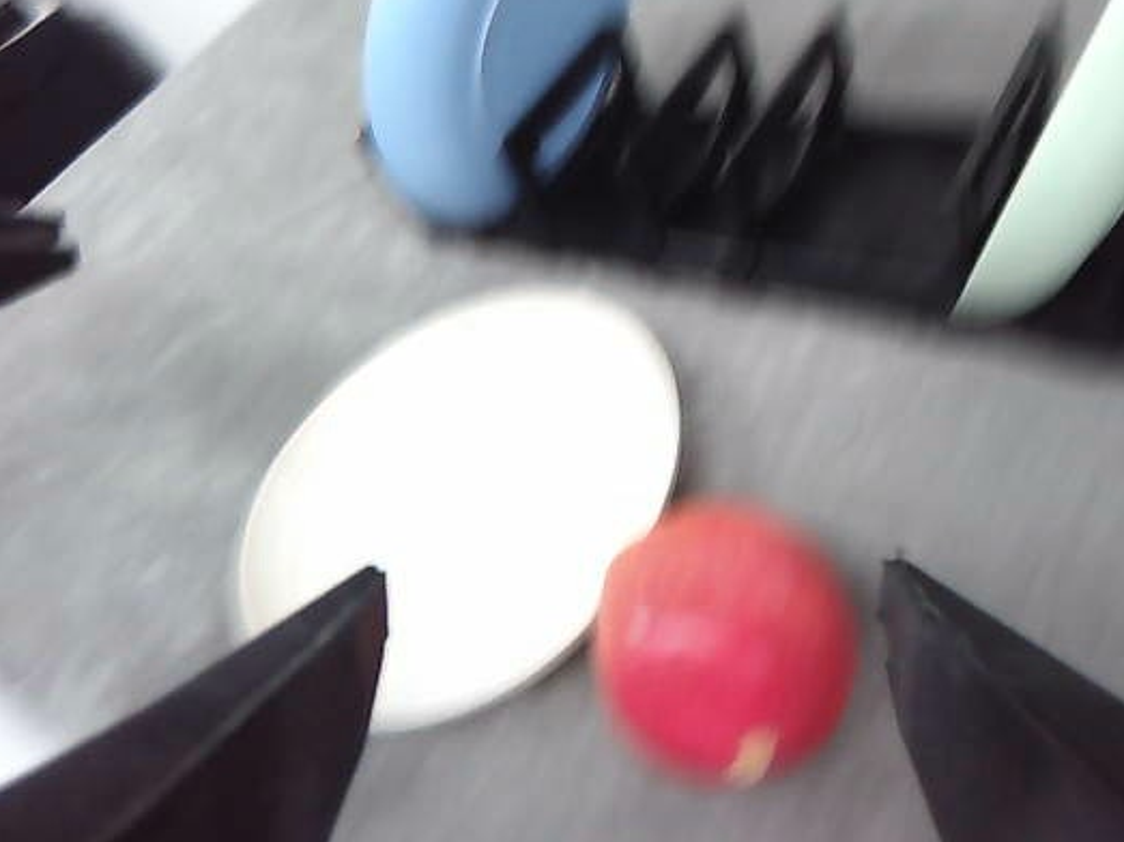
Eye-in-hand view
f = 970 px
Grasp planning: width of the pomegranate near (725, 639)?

Something like 7.7 centimeters.

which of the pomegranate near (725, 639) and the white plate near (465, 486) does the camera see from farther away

The white plate.

